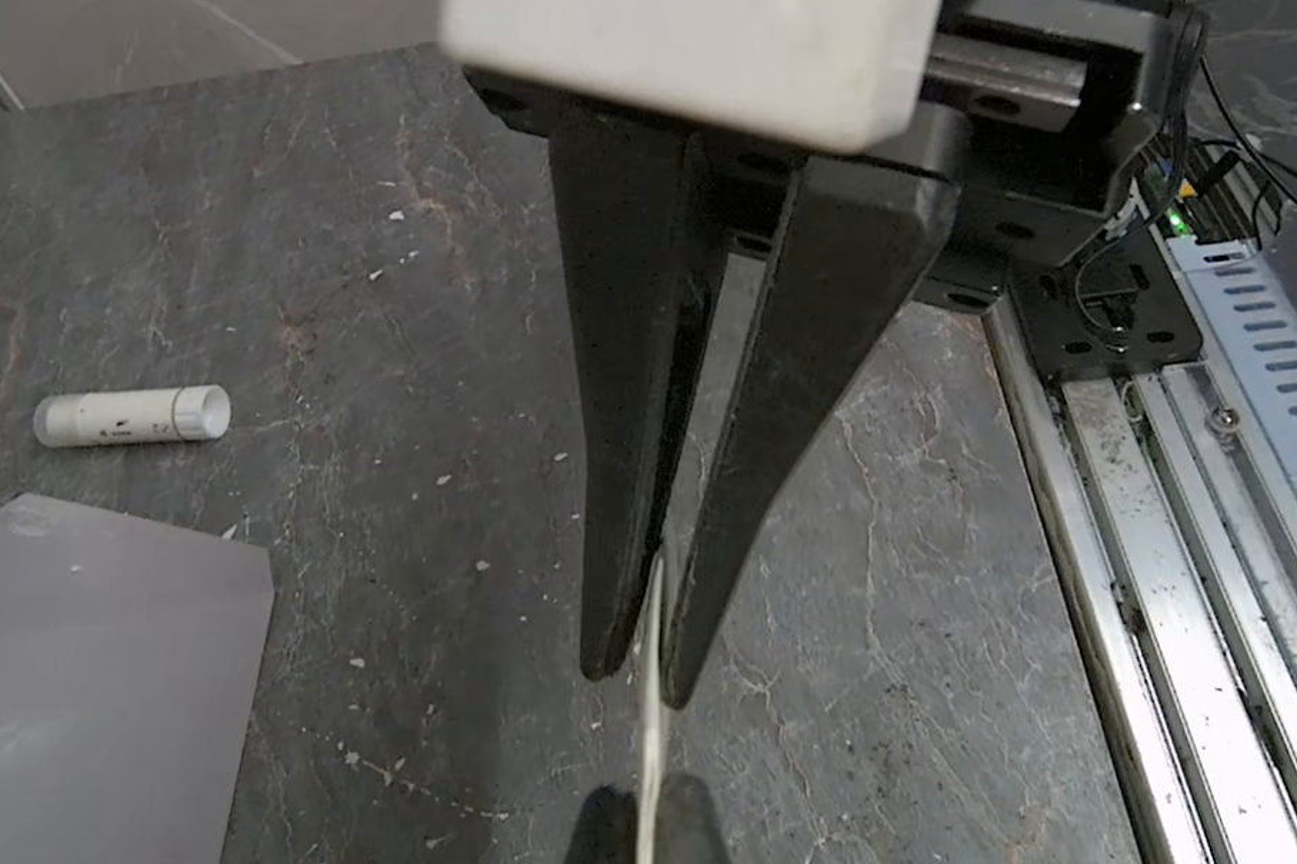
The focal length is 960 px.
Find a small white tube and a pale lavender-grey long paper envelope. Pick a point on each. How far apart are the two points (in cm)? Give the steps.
Small white tube: pixel (186, 412), depth ≈ 48.5 cm
Pale lavender-grey long paper envelope: pixel (6, 769), depth ≈ 39.7 cm
Difference across the image ≈ 13.3 cm
Depth difference = 48.5 - 39.7 = 8.8 cm
Total distance = √(difference across the image² + depth difference²) = √(13.3² + 8.8²) = 15.9 cm
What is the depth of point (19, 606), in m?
0.441
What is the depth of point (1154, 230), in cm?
47.3
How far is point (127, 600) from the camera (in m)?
0.441
